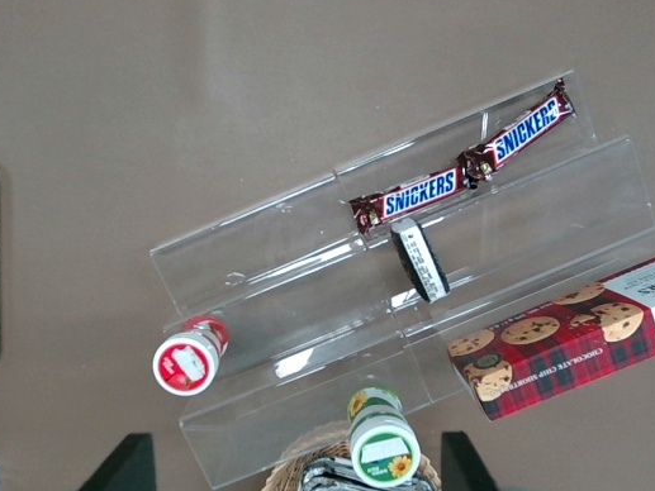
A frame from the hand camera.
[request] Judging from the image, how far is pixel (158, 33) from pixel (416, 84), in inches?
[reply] ~11.2 inches
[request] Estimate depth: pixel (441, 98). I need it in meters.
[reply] ~0.566 meters
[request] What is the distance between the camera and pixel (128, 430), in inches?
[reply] ~23.7 inches
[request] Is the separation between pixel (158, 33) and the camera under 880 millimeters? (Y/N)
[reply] Y
